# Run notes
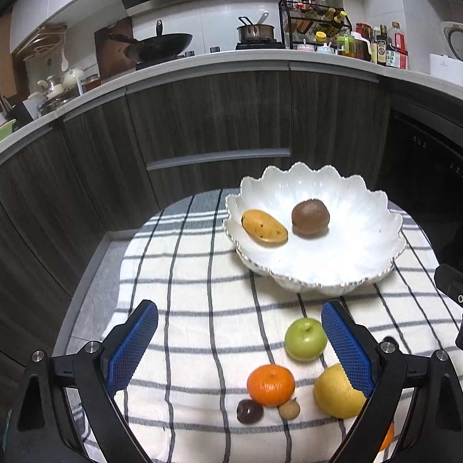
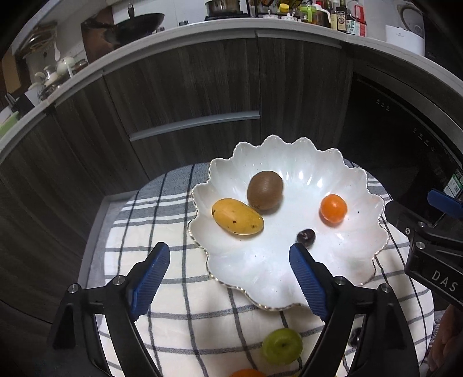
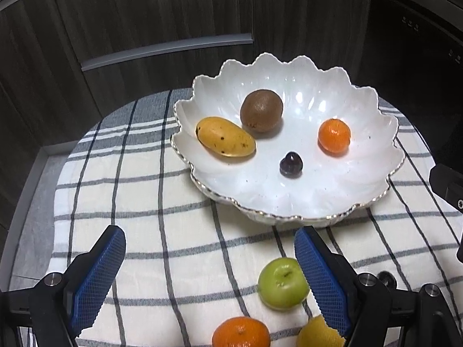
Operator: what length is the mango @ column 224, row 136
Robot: Somewhere around 7.9 cm.
